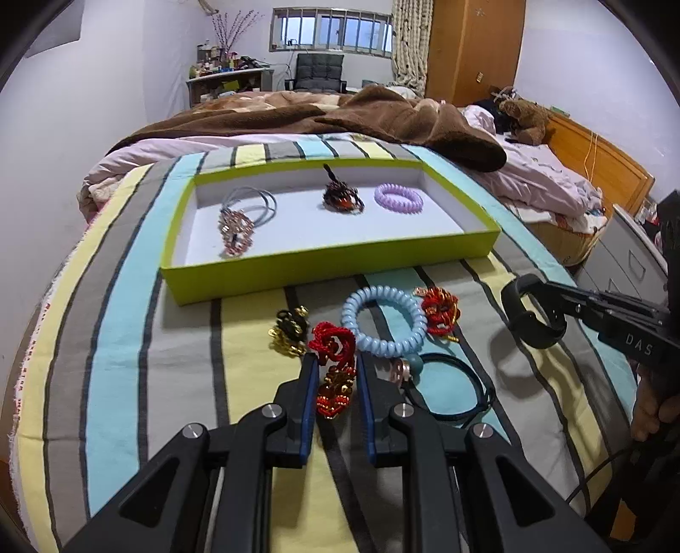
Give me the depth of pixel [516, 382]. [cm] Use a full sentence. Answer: Pixel [516, 382] sits 13.8cm from the camera.
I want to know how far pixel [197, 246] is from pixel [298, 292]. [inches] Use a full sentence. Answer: The actual distance between pixel [197, 246] and pixel [298, 292] is close to 4.1in.
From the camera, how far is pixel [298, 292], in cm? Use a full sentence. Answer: The z-distance from the camera to pixel [298, 292] is 17.6cm.
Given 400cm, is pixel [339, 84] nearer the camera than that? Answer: yes
